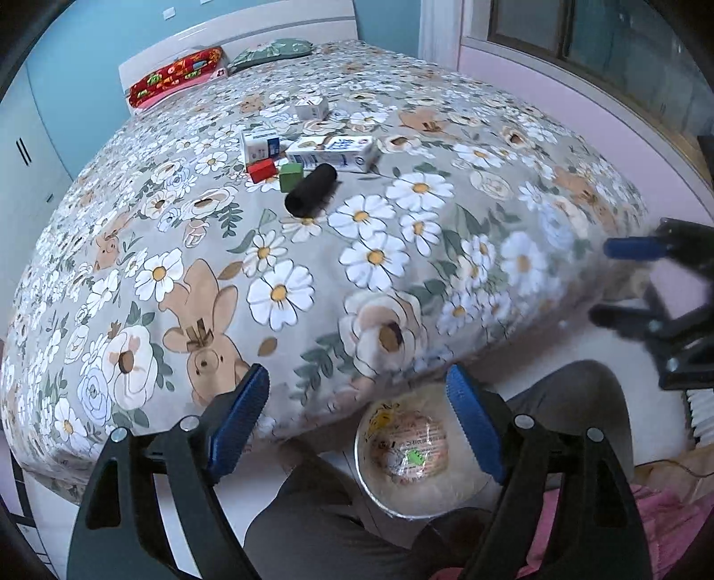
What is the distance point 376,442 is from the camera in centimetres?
62.1

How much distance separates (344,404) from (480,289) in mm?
184

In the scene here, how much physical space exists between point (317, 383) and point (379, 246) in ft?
0.462

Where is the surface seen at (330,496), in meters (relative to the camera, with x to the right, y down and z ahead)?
(-0.050, 0.334, 0.369)

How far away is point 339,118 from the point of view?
470mm

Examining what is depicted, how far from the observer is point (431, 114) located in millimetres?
461

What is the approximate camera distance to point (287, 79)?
2.539 ft

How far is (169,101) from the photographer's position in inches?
39.58

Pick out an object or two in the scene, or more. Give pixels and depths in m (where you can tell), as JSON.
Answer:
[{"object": "long milk carton", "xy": [332, 154], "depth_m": 0.330}, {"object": "red patterned pillow", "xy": [177, 76]}, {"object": "round metal bin", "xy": [415, 450], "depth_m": 0.610}, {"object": "black roll", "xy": [313, 189], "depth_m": 0.290}, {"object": "green block", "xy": [289, 175], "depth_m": 0.316}, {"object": "small carton", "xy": [261, 145], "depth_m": 0.358}]

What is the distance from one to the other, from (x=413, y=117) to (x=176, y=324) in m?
0.536

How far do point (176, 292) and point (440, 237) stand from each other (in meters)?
0.292

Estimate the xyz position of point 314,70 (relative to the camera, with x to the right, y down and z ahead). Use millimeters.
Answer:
(-188, -931, 827)

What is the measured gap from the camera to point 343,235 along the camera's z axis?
0.271 metres

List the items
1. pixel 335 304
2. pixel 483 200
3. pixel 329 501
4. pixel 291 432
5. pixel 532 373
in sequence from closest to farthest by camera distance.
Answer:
pixel 335 304 → pixel 291 432 → pixel 483 200 → pixel 329 501 → pixel 532 373

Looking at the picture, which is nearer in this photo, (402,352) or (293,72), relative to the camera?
(402,352)

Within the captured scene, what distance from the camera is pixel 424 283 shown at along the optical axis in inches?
10.03

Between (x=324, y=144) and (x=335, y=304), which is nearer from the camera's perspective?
(x=335, y=304)

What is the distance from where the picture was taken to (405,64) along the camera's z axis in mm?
834
